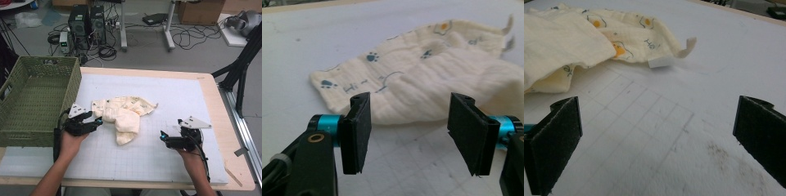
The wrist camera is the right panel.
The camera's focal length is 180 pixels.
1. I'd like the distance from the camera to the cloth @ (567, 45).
About 19.6 cm.
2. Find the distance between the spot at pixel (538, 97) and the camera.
About 18.6 cm.
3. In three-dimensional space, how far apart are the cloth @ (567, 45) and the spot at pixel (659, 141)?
About 14.9 cm.
